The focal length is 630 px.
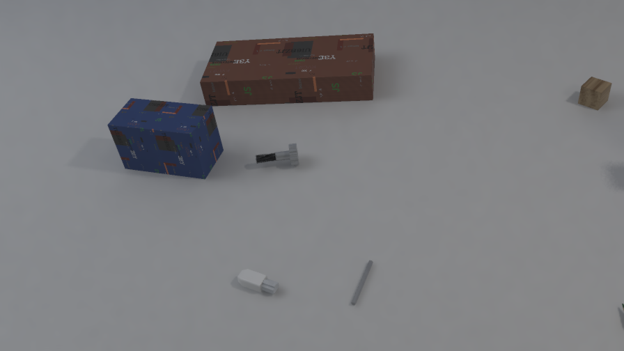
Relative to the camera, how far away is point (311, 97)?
933mm

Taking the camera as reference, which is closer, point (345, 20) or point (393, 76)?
point (393, 76)

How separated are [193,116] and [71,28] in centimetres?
55.7

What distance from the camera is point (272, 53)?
0.972 meters

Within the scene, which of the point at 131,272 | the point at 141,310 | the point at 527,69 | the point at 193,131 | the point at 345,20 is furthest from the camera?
the point at 345,20

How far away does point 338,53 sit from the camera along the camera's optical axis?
951 mm

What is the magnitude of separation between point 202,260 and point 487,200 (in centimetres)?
34.1

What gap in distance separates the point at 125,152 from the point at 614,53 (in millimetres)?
730

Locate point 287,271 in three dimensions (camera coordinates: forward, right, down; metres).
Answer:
(0.698, -0.027, 0.107)

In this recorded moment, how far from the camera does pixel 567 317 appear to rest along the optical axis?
2.015ft

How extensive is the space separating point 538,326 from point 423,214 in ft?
0.614

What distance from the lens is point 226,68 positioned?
3.131ft

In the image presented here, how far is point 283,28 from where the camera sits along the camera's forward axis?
112.3 centimetres

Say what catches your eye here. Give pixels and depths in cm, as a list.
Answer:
- bolt [281,156]: 82.4 cm
- cube [594,93]: 83.9 cm
- box [290,70]: 92.9 cm

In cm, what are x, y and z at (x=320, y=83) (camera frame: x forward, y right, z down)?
(91.5, 1.3, -13.4)

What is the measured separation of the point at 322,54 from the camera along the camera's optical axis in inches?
37.53

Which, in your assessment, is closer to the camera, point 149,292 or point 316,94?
point 149,292

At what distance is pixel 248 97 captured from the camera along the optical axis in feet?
3.099
